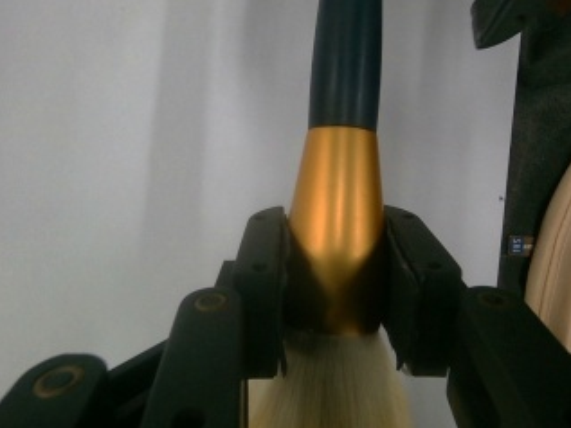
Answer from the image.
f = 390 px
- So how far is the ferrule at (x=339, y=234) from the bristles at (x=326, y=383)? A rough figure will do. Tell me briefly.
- My estimate is 27 mm.
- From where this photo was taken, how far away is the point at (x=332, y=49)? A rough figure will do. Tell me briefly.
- The camera is 79 mm from the point at (x=332, y=49).
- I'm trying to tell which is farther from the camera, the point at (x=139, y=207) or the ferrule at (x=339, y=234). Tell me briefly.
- The point at (x=139, y=207) lies farther out.
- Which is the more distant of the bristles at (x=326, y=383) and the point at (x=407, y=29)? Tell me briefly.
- The point at (x=407, y=29) is further away.
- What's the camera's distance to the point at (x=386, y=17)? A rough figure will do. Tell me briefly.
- It's 176 mm away.
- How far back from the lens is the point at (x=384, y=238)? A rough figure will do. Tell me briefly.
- About 80 mm.
